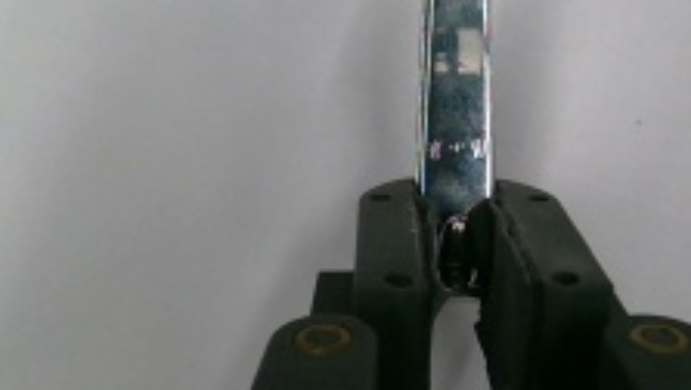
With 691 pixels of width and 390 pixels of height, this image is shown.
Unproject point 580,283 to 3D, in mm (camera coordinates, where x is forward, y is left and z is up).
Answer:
(70, -26, -10)

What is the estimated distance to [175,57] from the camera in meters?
0.13

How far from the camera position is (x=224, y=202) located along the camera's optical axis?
12.4cm

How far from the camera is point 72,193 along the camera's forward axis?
125 millimetres

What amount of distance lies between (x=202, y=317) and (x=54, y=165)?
0.124 ft

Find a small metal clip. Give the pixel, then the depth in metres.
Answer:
[457,47], 0.093 metres

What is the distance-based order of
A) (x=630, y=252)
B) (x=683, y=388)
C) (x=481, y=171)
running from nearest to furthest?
(x=683, y=388), (x=481, y=171), (x=630, y=252)

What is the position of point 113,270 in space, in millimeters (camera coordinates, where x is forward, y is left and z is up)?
(123, 41, -14)

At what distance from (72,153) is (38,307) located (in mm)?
28

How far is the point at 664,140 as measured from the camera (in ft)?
0.40

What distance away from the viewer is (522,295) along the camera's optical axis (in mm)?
76

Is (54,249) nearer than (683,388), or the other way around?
(683,388)

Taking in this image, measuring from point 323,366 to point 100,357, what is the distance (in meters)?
0.07

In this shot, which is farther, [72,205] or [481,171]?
[72,205]

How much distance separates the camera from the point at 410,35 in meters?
0.12

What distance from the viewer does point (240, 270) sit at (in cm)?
12.2

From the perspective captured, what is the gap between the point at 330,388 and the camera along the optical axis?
6.1cm

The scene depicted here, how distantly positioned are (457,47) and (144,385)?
3.12 inches
